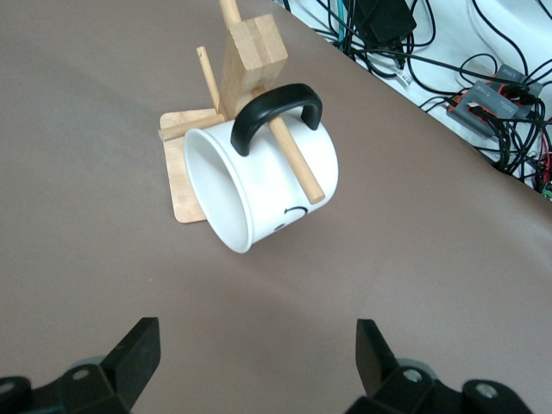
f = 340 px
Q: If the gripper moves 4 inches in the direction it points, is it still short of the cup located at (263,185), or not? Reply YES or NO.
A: NO
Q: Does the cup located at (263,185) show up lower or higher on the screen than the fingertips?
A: higher
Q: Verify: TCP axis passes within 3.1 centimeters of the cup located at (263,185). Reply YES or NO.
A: NO
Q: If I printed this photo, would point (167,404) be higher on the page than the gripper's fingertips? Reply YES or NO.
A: NO
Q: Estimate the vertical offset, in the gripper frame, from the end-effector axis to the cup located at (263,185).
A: up by 2.9 inches
